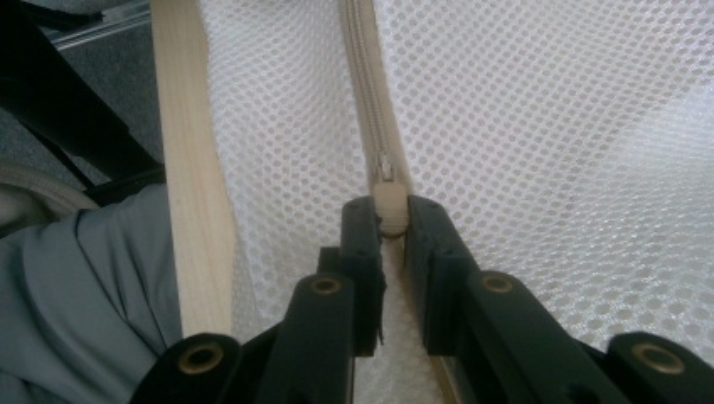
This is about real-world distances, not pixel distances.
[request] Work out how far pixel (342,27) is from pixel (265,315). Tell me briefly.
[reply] ~11.4 cm
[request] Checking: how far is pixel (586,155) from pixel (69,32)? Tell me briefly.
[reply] It comes to 141.4 cm.
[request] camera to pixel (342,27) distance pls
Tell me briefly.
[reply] Somewhere near 14.8 cm.
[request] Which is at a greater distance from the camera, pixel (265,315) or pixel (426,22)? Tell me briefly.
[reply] That's pixel (426,22).
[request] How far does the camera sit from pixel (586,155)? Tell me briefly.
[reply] The camera is 11.9 cm from pixel (586,155).
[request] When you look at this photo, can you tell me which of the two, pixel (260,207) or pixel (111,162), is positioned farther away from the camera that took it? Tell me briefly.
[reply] Probably pixel (111,162).
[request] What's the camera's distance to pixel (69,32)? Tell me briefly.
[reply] 107.4 cm from the camera.
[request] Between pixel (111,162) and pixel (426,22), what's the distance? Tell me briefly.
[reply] My estimate is 35.4 cm.
